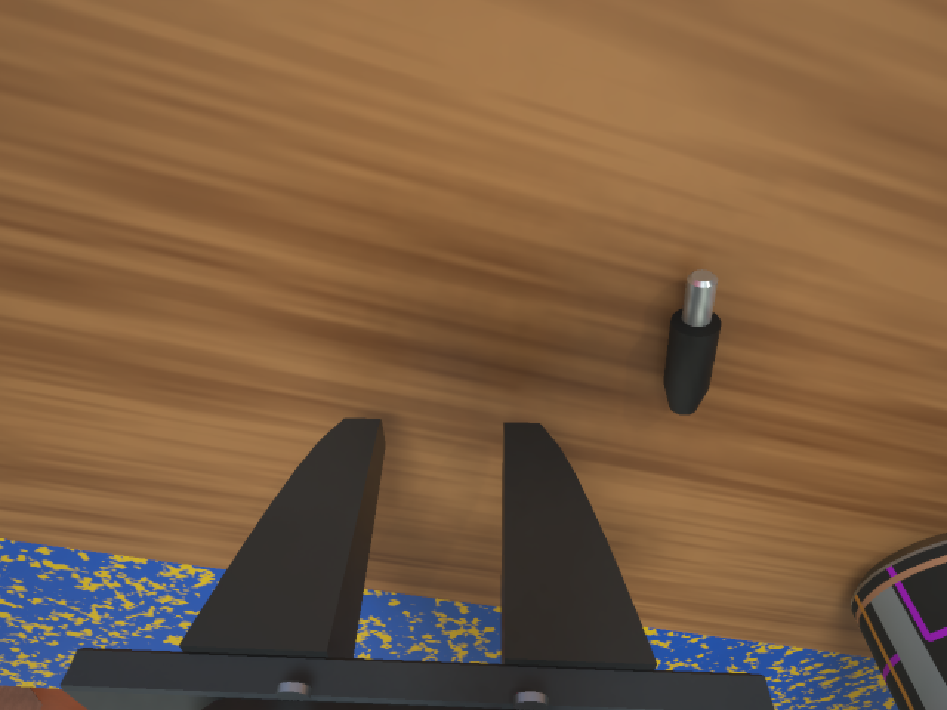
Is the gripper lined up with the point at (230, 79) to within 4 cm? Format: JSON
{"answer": false}

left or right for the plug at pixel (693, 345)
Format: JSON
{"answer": "right"}

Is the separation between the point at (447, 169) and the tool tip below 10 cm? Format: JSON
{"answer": true}

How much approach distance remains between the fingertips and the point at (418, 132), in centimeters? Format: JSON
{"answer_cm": 1.1}

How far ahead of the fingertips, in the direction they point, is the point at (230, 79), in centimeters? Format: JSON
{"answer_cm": 1.0}

